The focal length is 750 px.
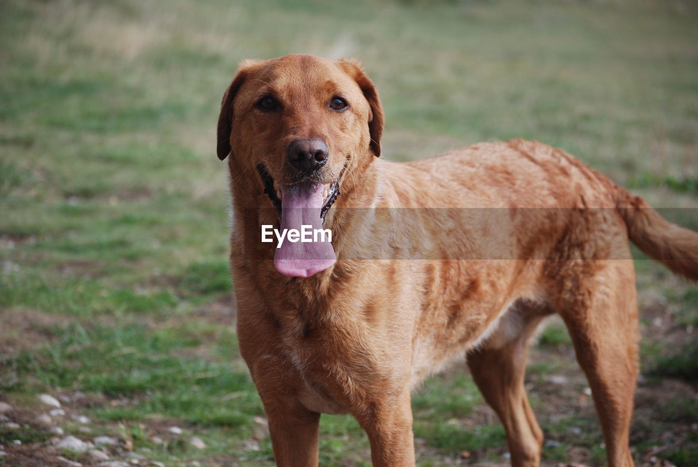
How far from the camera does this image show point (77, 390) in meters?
4.67

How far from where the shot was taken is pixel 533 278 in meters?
4.09

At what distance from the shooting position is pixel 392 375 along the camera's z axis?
321 centimetres

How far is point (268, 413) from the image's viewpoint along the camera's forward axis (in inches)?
131

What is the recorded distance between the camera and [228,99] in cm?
344

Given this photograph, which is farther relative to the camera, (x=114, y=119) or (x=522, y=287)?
(x=114, y=119)

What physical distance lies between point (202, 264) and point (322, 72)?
3.87m

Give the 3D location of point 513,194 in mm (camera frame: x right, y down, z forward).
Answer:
(895, -211, 4074)

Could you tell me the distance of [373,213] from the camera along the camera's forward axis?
11.0ft

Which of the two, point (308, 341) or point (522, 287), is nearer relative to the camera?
point (308, 341)

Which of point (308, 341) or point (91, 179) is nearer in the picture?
point (308, 341)

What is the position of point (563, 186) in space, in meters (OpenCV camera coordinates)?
(1.20, -0.27, 4.20)

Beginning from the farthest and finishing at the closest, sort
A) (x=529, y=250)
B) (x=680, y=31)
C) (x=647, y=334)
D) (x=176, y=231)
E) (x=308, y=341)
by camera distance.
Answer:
(x=680, y=31) > (x=176, y=231) > (x=647, y=334) > (x=529, y=250) > (x=308, y=341)

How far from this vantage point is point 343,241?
10.6ft

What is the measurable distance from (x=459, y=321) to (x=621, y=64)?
56.1ft

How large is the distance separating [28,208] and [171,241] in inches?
66.6

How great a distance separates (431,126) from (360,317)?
9.23m

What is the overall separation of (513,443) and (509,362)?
467 millimetres

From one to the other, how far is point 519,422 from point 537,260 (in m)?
0.99

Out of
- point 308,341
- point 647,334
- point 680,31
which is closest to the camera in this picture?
point 308,341

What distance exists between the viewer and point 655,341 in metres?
5.85

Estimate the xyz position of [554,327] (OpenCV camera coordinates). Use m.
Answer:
(1.71, 0.78, 6.21)

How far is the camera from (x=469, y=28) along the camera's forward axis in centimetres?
2291
